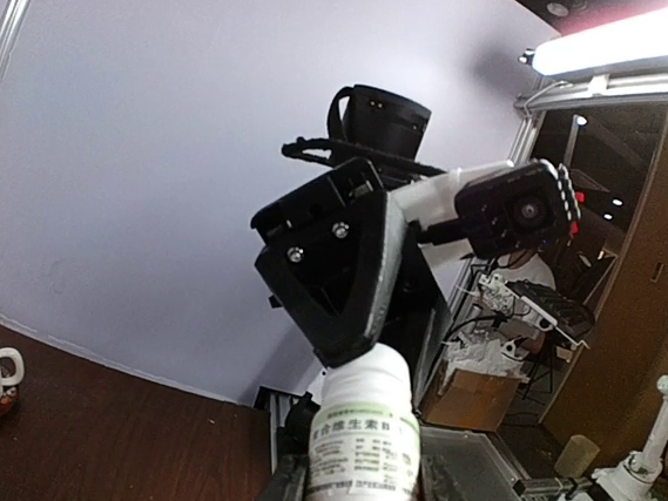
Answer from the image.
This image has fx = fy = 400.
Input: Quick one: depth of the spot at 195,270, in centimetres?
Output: roughly 68.3 cm
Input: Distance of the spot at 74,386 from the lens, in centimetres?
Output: roughly 54.4 cm
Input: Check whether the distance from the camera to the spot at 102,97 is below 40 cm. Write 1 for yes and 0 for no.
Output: 0
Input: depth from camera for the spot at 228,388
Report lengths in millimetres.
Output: roughly 744 mm
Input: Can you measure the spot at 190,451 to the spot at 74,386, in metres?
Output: roughly 0.234 m
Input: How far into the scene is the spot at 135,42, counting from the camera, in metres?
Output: roughly 0.576 m
